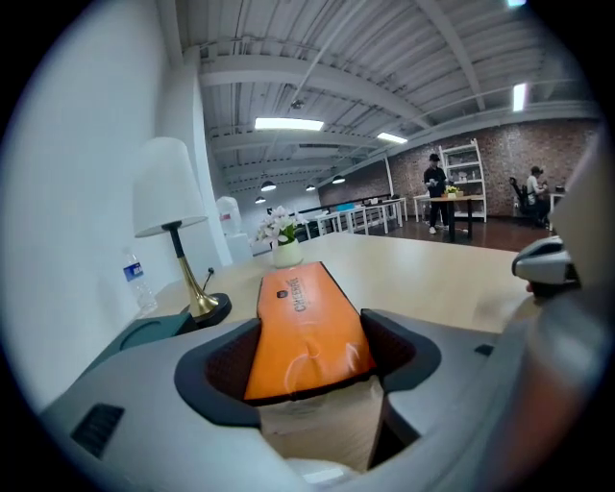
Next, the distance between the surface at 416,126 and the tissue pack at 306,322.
I'd say 4.95 m.
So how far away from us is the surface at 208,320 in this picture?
It's 0.23 m away.
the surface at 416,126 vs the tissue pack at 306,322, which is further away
Farther: the surface at 416,126
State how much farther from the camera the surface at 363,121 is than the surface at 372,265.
About 2.29 m.
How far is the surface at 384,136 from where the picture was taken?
Roughly 2.56 m from the viewpoint.
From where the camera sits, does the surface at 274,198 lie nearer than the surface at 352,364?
Nope
